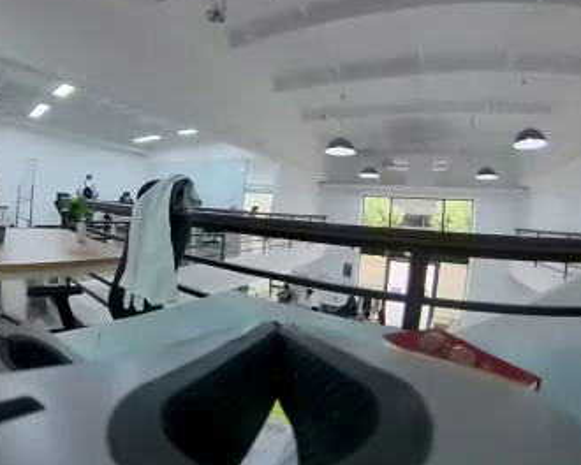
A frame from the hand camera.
### If you stretched a string from the spot at (462, 106) straight to the spot at (76, 43), how long would it be? Give it in meters. Roughly is fine. Digits only.
5.9

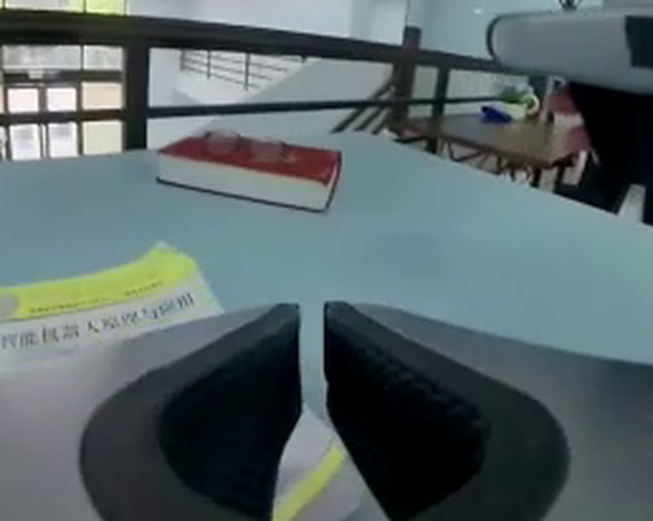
### If you stretched a string from the spot at (94, 314) straight to the spot at (292, 244), how long would it be? Give it in meters. Roughly is fine. Digits only.
0.2

